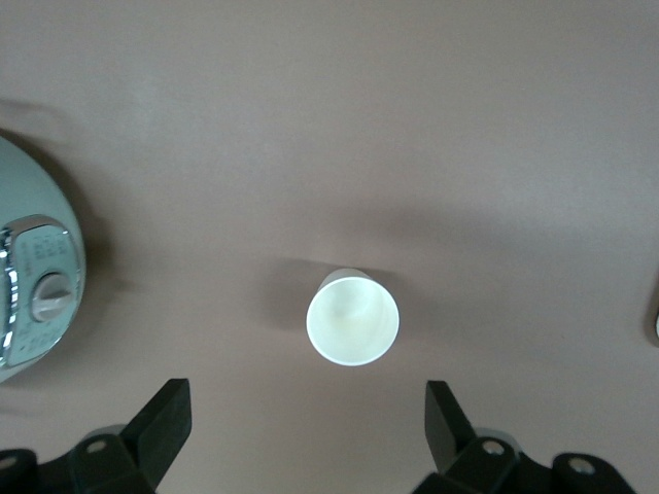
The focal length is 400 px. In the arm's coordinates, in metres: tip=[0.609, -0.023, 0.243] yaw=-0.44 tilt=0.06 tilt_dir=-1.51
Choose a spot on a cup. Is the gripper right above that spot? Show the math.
Cup: pixel (348, 309)
Spot straight below the gripper: (315, 277)
Offset right in the picture: about 0.033 m
Offset up in the picture: about -0.034 m
Picture right, in the arm's axes = (cos(yaw), sin(yaw)) = (cos(-0.44), sin(-0.44)) = (0.905, -0.426)
Picture up, in the arm's axes = (-sin(yaw), cos(yaw)) = (0.426, 0.905)
Move = offset right * picture right + offset up * picture up = 0.033 * (0.905, -0.426) + (-0.034) * (0.426, 0.905) = (0.015, -0.045) m
New position = tip + move = (0.609, -0.023) + (0.015, -0.045) = (0.624, -0.068) m
Length of the move = sqrt(0.015^2 + (-0.045)^2) = 0.047 m
Lined up (within 0.02 m)? 0.047 >= 0.02, so no
